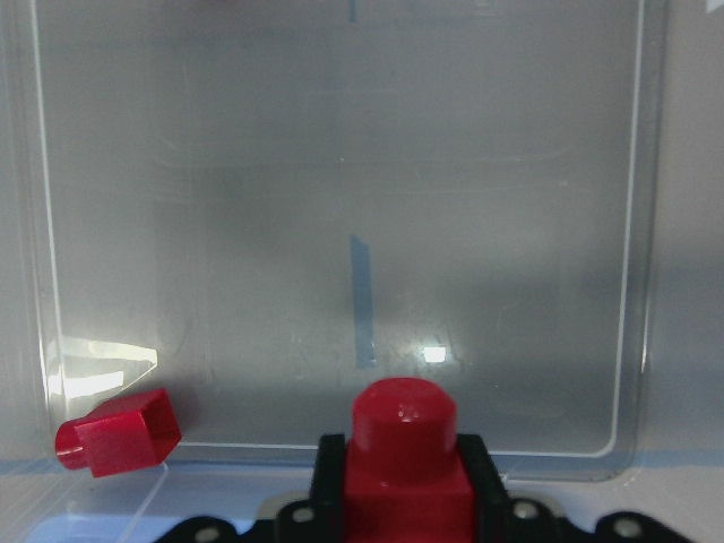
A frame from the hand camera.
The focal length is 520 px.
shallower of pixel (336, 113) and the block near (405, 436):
The block near (405, 436)
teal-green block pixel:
No teal-green block in this image
